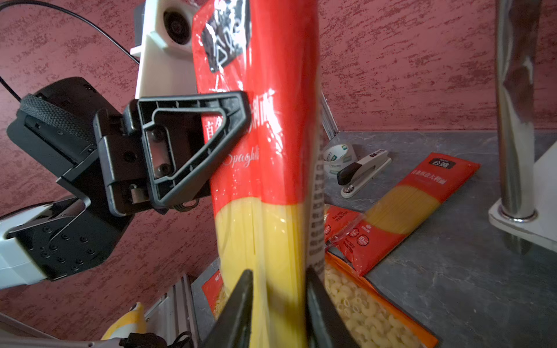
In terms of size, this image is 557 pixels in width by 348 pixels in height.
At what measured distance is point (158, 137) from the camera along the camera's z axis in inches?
4.53

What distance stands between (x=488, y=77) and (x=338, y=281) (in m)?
0.470

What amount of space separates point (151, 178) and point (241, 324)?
0.289 feet

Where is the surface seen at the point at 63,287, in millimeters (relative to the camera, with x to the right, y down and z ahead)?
(-521, 273, 481)

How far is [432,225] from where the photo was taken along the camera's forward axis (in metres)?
0.340

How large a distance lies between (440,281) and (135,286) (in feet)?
2.341

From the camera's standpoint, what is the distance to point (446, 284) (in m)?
0.274

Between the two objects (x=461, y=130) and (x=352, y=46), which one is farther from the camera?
(x=352, y=46)

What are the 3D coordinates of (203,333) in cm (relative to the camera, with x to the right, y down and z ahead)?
(-15.5, 33.6, 42.5)

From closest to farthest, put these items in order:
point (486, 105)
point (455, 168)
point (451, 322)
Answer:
point (451, 322)
point (455, 168)
point (486, 105)

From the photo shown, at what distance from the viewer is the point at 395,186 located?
413 millimetres

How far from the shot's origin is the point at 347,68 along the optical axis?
1.989 feet

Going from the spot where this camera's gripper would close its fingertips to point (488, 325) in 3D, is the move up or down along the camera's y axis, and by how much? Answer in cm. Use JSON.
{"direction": "down", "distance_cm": 12.0}

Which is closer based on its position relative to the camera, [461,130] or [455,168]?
[455,168]

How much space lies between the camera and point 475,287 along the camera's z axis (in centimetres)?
25.6

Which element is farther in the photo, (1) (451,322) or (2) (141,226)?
(2) (141,226)

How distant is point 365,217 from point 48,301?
759mm

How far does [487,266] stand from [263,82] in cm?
38.0

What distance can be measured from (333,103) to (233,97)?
723 mm

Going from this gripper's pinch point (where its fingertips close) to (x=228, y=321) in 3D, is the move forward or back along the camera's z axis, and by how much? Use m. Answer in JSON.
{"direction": "back", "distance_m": 0.031}

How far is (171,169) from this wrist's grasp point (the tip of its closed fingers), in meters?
0.082

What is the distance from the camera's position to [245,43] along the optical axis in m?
0.088

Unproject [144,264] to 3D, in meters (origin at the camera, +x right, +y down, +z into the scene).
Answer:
(-0.373, 0.257, 0.561)

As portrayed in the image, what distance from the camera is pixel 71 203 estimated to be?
0.678ft

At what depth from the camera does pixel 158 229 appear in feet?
1.852

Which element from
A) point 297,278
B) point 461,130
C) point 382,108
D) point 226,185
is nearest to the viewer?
point 297,278

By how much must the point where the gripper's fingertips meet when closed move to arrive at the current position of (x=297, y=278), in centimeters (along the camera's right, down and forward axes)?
(1.0, -0.9, -1.6)
